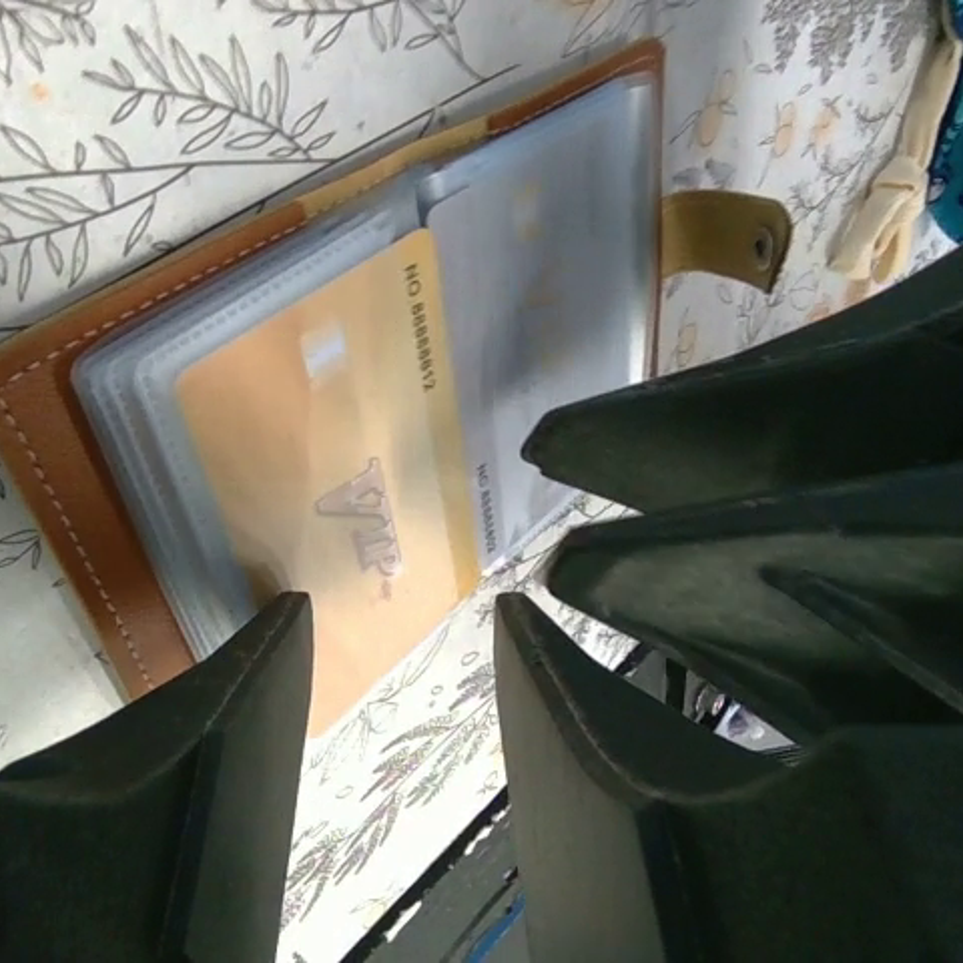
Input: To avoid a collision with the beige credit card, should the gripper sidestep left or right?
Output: right
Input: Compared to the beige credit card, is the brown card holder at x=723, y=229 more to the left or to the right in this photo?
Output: right
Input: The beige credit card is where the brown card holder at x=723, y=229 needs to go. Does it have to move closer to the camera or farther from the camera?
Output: closer
